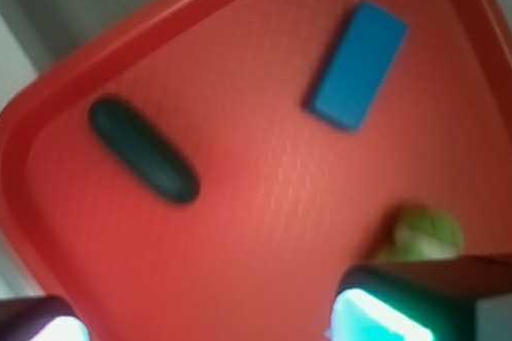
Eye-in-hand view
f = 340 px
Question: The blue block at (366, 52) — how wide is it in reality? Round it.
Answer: about 3 cm

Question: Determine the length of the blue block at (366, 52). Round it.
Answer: about 6 cm

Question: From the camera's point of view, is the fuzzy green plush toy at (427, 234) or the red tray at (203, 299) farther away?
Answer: the red tray

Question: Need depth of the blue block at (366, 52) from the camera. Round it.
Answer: about 17 cm

